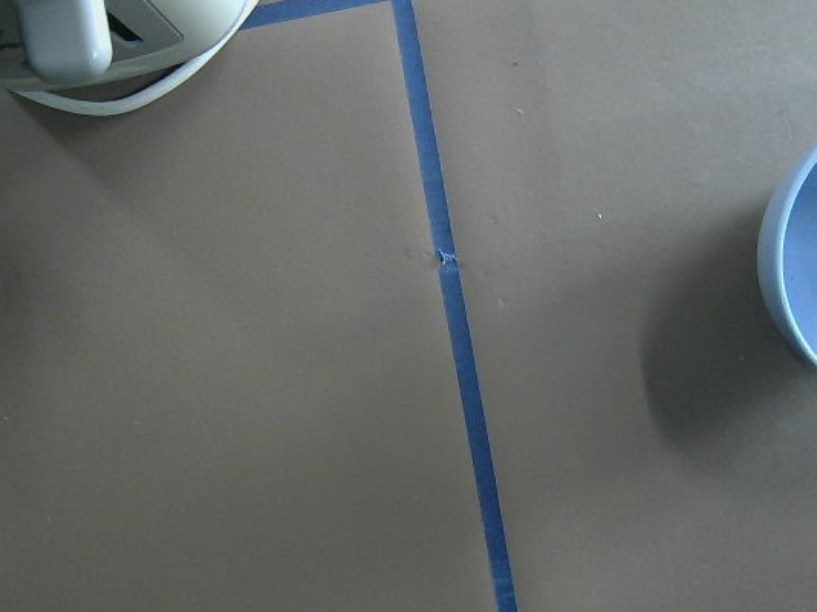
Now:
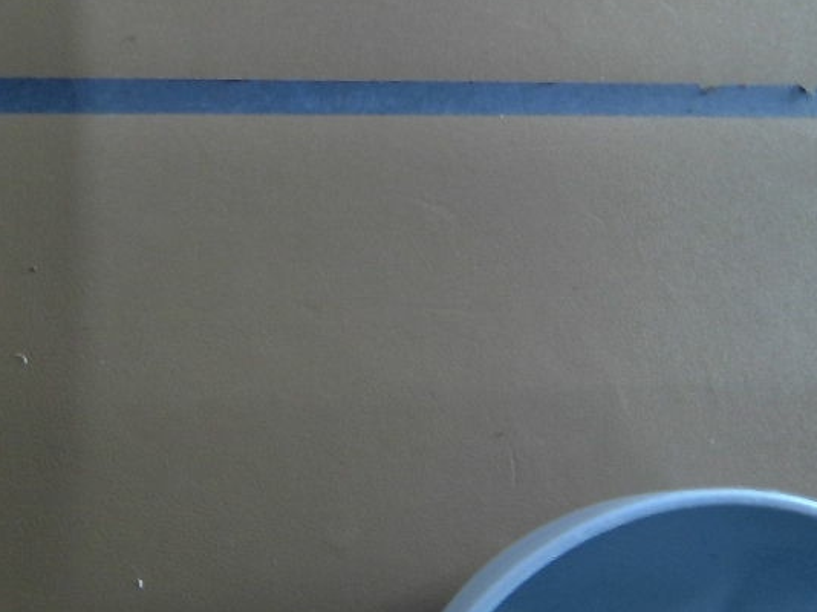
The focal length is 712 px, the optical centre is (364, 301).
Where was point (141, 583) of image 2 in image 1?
[600, 216]
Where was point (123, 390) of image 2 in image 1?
[574, 120]
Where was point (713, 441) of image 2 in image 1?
out of view
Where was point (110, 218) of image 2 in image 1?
[551, 28]
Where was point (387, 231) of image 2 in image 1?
[704, 8]
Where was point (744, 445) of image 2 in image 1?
out of view
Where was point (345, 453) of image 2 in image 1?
[696, 135]
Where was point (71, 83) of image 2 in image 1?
out of view
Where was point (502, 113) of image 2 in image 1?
out of view
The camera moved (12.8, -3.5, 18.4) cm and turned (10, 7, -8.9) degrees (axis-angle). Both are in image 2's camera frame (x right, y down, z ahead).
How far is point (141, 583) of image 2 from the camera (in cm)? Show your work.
Same point in image 1: (600, 216)
Lens distortion: small
Corrected for the turn = (600, 216) rotated by (-10, -7, 8.9) degrees = (507, 371)
Parallax in x = 507 − 141 = 366 px
Pixels from centre = 507 − 364 = 143 px
Depth = (focal length × move right − pixels from centre × move ahead) / parallax = (712 × 12.8 − 143 × 18.4) / 366 = (9113.6 − 2631.2) / 366 = 6482.4 / 366 = 17.7 cm
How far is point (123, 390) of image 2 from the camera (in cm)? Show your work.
Same point in image 1: (574, 120)
Lens distortion: small
Corrected for the turn = (574, 120) rotated by (-10, -7, 8.9) degrees = (493, 277)
Parallax in x = 493 − 123 = 370 px
Pixels from centre = 493 − 364 = 129 px
Depth = (focal length × move right − pixels from centre × move ahead) / parallax = (712 × 12.8 − 129 × 18.4) / 370 = (9113.6 − 2373.6) / 370 = 6740 / 370 = 18.2 cm
